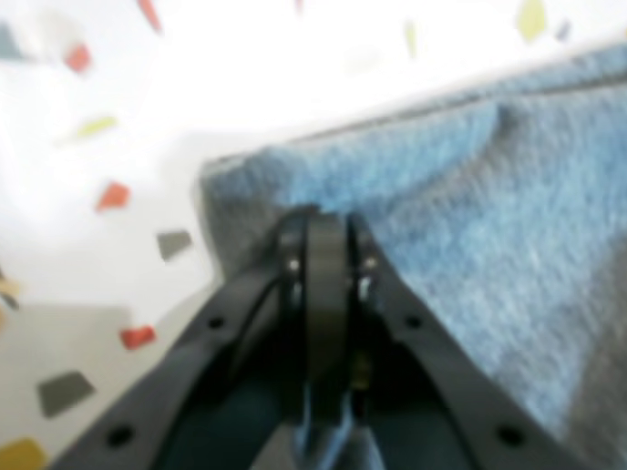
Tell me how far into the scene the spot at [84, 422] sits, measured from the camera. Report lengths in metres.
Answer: Roughly 0.103 m.
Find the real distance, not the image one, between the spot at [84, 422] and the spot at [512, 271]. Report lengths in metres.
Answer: Roughly 0.107 m.
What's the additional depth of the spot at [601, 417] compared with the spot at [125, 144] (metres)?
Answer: Roughly 0.031 m.
